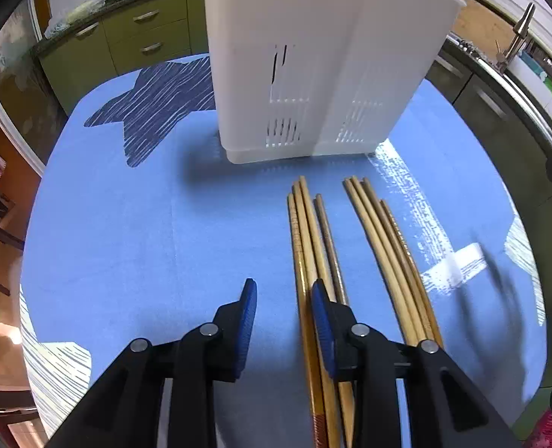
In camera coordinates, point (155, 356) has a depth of 6 centimeters.
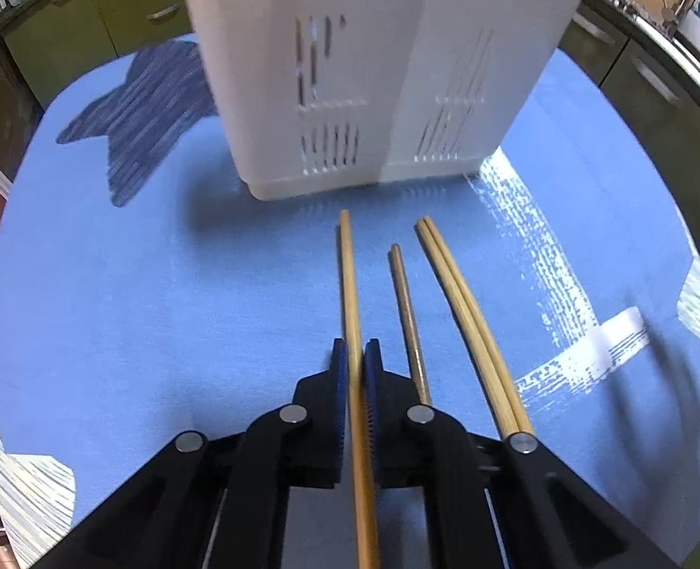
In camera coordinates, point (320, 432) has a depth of 8 centimeters.
